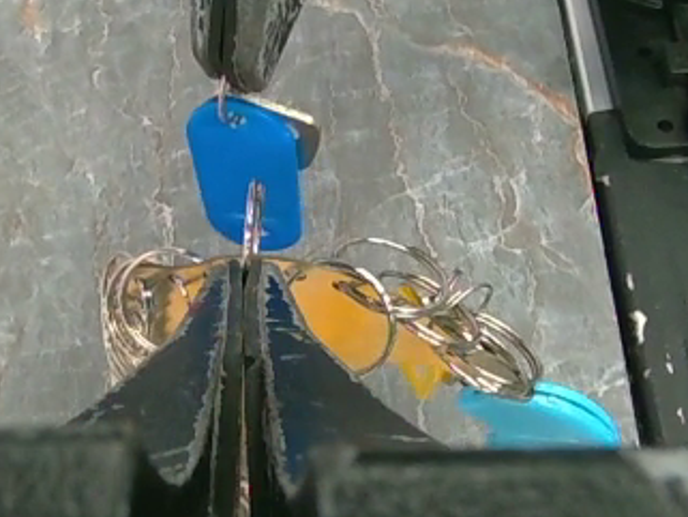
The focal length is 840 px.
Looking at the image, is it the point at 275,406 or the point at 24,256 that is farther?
the point at 24,256

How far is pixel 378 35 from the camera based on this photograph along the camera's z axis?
40.2cm

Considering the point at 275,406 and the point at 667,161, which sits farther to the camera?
the point at 667,161

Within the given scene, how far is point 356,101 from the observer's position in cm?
38.5

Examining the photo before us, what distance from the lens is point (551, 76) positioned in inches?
15.05

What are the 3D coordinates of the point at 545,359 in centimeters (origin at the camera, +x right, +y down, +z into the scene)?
(7.3, 3.6, 32.2)

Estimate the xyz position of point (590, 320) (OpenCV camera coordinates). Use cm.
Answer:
(9.1, 2.2, 32.7)

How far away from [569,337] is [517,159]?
0.08 metres

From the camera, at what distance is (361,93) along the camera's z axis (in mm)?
386

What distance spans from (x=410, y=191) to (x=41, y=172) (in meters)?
0.17

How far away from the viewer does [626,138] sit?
0.36 meters

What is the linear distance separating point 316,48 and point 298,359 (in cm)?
31.9

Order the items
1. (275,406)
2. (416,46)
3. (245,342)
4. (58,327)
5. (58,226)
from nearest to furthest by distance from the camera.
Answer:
1. (275,406)
2. (245,342)
3. (58,327)
4. (58,226)
5. (416,46)

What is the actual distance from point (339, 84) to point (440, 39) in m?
0.05

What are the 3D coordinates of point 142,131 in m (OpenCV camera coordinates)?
(-0.095, -0.060, 0.387)

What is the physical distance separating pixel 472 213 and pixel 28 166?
204mm

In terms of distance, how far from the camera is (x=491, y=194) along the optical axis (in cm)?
35.6

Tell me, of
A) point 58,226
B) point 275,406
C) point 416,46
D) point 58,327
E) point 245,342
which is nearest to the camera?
point 275,406

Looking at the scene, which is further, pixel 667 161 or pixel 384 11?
pixel 384 11

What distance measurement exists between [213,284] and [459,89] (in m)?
0.27

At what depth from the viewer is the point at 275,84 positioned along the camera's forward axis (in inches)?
15.49

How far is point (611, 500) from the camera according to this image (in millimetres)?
35

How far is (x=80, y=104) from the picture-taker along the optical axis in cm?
39.8
